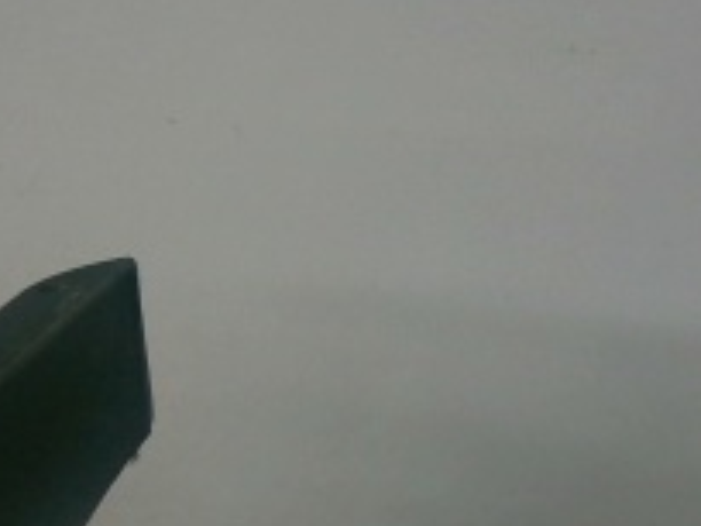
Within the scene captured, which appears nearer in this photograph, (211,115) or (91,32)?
(211,115)

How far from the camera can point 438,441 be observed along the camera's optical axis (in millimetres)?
156

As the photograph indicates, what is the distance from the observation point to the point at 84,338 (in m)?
0.080

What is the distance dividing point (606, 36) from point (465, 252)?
8.8cm

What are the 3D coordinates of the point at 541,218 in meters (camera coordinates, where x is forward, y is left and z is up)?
(0.183, -0.048, 0.011)

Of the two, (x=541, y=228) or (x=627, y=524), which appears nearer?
(x=627, y=524)

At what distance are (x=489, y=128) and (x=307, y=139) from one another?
53 mm

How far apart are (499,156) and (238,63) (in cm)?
9.7

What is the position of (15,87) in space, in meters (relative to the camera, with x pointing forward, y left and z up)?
(0.263, 0.113, 0.060)

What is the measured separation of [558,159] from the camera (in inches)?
7.58

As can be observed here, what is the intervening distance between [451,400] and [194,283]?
0.245 feet

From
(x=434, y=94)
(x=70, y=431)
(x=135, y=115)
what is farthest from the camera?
(x=135, y=115)

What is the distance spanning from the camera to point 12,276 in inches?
8.30

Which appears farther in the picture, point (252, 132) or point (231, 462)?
point (252, 132)

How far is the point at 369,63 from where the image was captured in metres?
0.231

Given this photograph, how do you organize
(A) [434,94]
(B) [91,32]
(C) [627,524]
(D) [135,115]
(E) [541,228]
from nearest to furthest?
(C) [627,524]
(E) [541,228]
(A) [434,94]
(D) [135,115]
(B) [91,32]

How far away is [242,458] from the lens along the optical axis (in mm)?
164

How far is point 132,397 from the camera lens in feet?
0.294

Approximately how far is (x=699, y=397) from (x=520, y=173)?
73 millimetres

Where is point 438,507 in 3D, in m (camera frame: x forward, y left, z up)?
(0.148, -0.018, -0.048)

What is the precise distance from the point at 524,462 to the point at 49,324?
103 millimetres

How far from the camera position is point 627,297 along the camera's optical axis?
0.165 metres

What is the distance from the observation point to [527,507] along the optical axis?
14.4cm
